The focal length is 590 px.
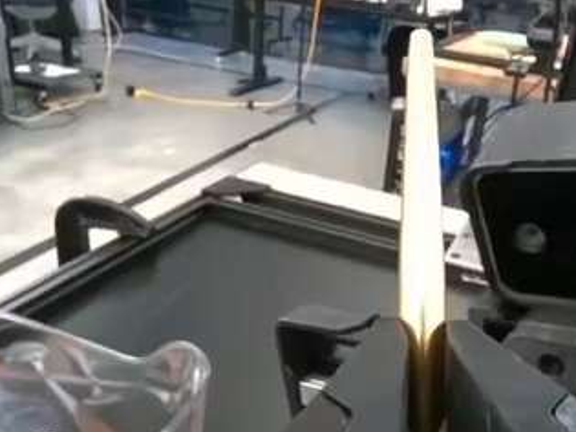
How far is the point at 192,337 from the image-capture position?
0.476 meters

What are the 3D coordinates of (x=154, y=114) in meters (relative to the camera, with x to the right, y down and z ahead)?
(-0.803, -0.621, 3.846)

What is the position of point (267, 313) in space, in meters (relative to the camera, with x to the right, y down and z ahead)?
(-0.015, 0.083, 0.507)

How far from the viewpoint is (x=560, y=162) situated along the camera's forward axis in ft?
0.445

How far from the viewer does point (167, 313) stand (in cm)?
50.4

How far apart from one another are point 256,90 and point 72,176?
5.921ft

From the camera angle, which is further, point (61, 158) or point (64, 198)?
point (61, 158)

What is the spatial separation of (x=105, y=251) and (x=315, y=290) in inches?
7.72

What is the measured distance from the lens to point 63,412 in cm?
39.6

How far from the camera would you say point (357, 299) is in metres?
0.531

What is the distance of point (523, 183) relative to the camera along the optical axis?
0.468 ft

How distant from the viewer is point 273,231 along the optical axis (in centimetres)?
65.1

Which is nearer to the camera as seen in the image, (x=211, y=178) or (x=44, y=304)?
(x=44, y=304)

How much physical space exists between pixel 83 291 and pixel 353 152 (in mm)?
2847

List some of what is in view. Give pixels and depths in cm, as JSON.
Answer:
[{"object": "slim gold knife", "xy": [417, 185], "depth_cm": 12.2}]

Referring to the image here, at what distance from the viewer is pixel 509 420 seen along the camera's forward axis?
0.067 metres

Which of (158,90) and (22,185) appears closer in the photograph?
(22,185)

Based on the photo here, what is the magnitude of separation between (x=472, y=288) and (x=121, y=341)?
1.034 feet
